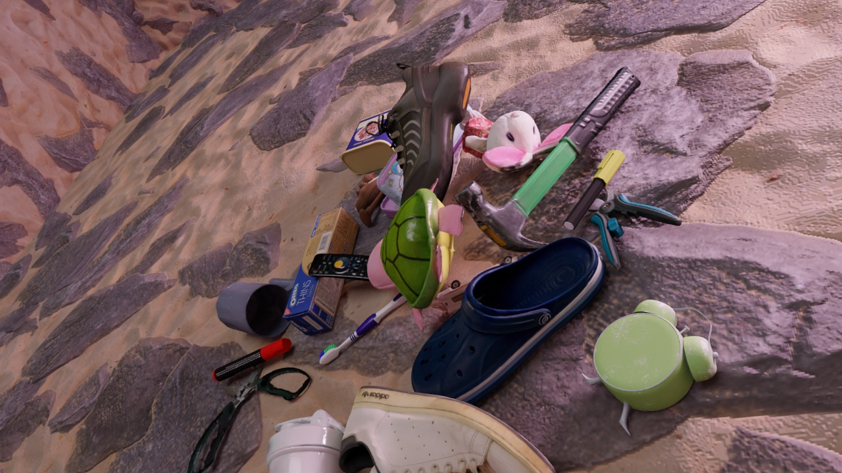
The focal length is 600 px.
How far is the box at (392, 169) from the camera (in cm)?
95.2
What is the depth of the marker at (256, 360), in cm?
91.6
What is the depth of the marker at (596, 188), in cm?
71.6
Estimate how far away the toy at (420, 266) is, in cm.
72.4
